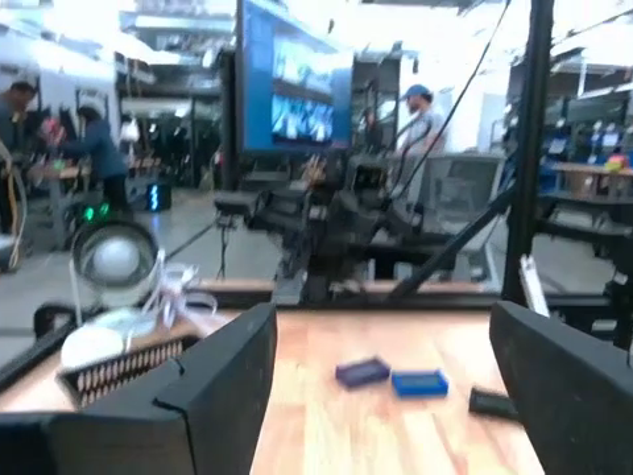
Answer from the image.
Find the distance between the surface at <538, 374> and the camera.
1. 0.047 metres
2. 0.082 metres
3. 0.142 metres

2

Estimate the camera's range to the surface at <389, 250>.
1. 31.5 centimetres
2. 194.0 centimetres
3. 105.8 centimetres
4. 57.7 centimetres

3

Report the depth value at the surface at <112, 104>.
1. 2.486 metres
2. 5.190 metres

2

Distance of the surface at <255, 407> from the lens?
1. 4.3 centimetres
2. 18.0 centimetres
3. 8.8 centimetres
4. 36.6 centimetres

3

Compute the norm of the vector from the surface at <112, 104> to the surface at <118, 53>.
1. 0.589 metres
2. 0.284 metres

1

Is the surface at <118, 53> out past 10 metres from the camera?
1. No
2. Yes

1

